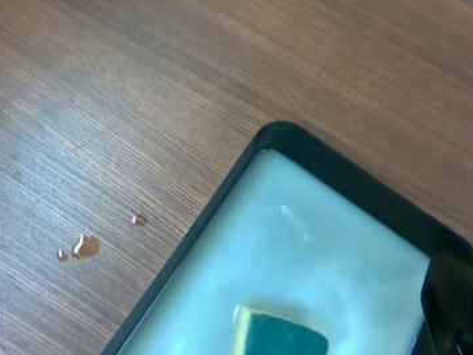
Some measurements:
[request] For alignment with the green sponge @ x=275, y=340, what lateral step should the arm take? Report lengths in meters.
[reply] Right 0.042 meters
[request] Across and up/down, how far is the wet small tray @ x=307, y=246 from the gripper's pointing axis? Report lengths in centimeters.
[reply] Right 7.4 centimeters; down 15.1 centimeters
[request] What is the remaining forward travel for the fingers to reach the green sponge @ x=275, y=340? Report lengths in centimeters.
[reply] Around 11.2 centimeters
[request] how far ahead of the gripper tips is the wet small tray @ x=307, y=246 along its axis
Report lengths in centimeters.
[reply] Around 18.2 centimeters
